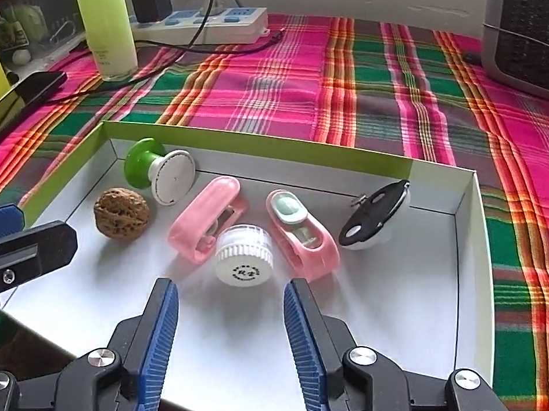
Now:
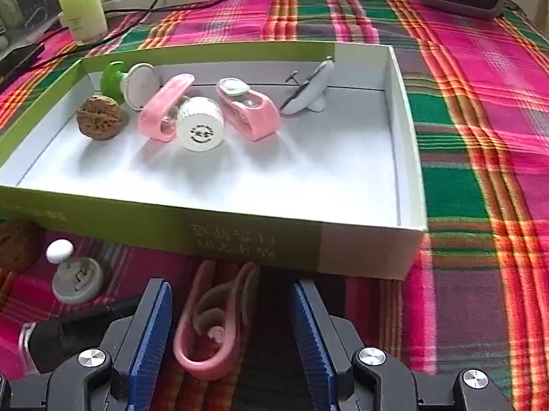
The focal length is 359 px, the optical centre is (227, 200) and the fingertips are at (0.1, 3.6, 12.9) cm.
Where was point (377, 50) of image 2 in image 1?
[457, 172]
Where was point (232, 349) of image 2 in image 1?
out of view
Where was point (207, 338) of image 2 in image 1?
out of view
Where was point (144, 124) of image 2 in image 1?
[175, 241]
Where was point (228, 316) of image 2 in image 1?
out of view
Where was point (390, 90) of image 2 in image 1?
[466, 228]
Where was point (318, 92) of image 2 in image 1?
[389, 231]
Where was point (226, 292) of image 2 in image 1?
out of view
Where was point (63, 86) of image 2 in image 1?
[81, 154]
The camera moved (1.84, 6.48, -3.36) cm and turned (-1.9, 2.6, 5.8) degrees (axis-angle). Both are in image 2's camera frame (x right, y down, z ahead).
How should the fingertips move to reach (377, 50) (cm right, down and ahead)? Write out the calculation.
In image 1: (457, 172)
Lens distortion: too large to triangulate
Depth: about 20.2 cm
Right of the camera: about 9.7 cm
Down from the camera: about -9.6 cm
Offset = (right, down, depth) - fingertips = (9.7, -9.6, 20.2) - (0.1, 3.6, 12.9) = (9.6, -13.2, 7.3) cm
Would the fingertips close on that exact spot? no
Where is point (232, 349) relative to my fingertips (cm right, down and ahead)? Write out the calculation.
In image 1: out of view, so can't triangulate
Depth: about 11.9 cm
Right of the camera: about 0.2 cm
Down from the camera: about 5.3 cm
Offset = (right, down, depth) - fingertips = (0.2, 5.3, 11.9) - (0.1, 3.6, 12.9) = (0.1, 1.7, -1.0) cm
Would the fingertips close on that exact spot? maybe
